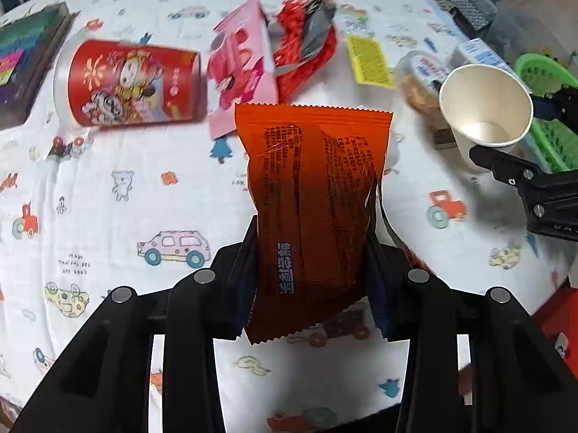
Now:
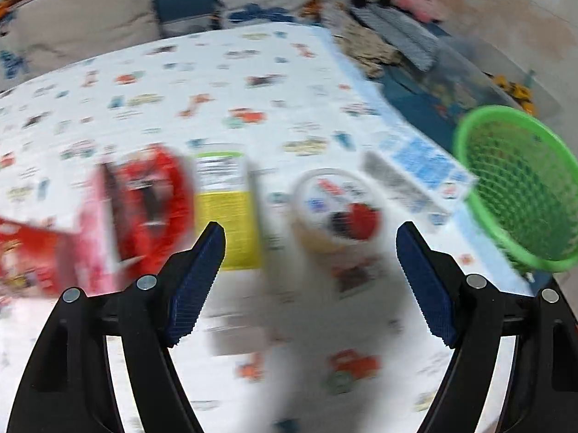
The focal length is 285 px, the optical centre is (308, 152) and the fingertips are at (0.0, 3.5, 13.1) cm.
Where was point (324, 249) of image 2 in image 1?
[427, 104]
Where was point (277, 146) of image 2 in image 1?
[380, 35]
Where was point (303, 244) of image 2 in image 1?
[408, 102]
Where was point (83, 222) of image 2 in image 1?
[229, 40]
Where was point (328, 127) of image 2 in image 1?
[417, 33]
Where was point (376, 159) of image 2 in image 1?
[461, 56]
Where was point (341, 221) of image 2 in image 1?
[440, 87]
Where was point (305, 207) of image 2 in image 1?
[415, 70]
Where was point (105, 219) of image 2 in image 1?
[263, 33]
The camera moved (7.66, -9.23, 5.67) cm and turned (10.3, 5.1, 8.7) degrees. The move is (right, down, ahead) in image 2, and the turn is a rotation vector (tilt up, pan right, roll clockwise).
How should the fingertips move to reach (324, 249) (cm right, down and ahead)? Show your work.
In image 1: (427, 104)
Lens distortion: too large to triangulate
Estimated depth ≈ 21.3 cm
Right of the camera ≈ 1.2 cm
Down from the camera ≈ 7.5 cm
From the fingertips = (right, down, depth) − fingertips = (1.2, 7.5, 21.3) − (0.0, 3.5, 13.1) = (1.2, 4.0, 8.2) cm
Between the fingers? no
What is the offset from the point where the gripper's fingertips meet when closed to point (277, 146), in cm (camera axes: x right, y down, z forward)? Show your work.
In image 1: (380, 35)
Lens distortion: too large to triangulate
Estimated depth ≈ 31.1 cm
Right of the camera = (x − centre x) × depth ÷ focal length = (277 − 308) × 31.1 ÷ 285 = -3.4 cm
Down from the camera = (y − centre y) × depth ÷ focal length = (146 − 152) × 31.1 ÷ 285 = -0.7 cm
From the fingertips = (right, down, depth) − fingertips = (-3.4, -0.7, 31.1) − (0.0, 3.5, 13.1) = (-3.4, -4.2, 18.0) cm
Between the fingers? no
